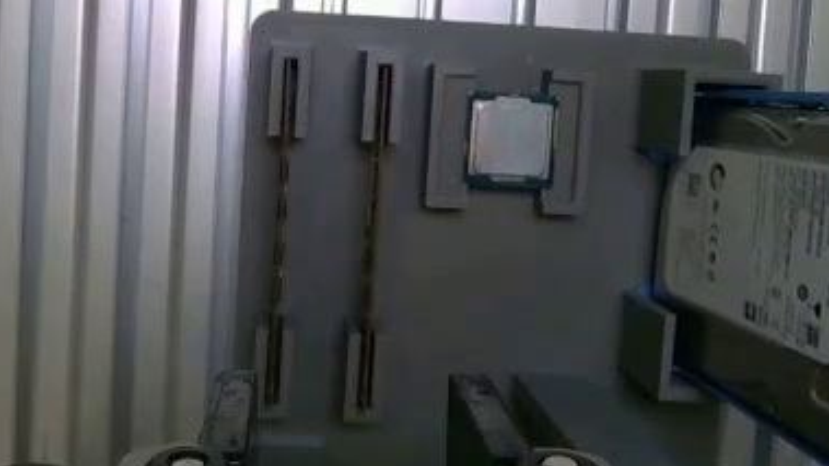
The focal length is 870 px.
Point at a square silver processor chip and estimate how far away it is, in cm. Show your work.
Position in the image: (512, 125)
Endpoints: (507, 184), (513, 96)
Size in pixels = sqrt((513 - 507)^2 + (184 - 96)^2) = 88 px
Real size: about 3.4 cm
Depth = focal length * real size / size in pixels = 870 * 3.4 / 88 = 33.6 cm
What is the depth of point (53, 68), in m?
0.35
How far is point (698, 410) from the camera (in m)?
0.36
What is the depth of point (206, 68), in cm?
35.4
